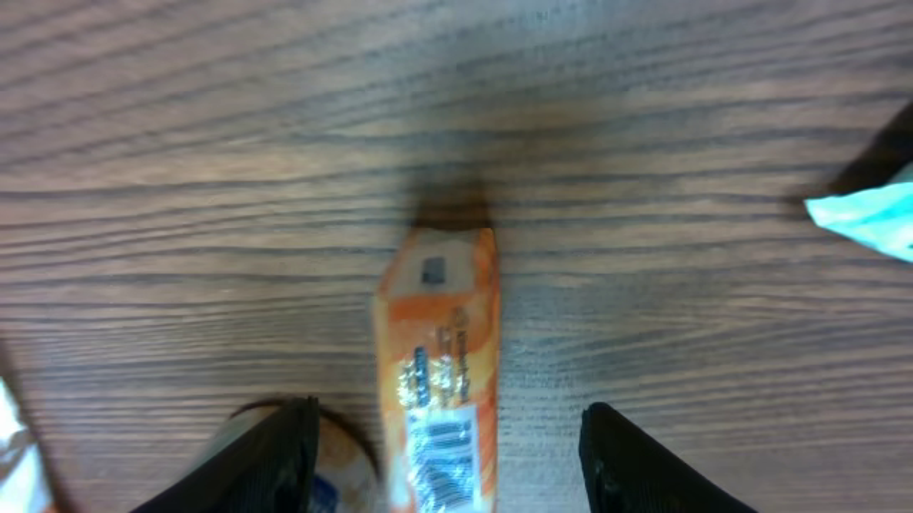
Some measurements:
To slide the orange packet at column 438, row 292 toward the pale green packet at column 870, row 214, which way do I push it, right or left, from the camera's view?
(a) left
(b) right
b
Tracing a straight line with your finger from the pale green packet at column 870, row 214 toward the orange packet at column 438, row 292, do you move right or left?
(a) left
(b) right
a
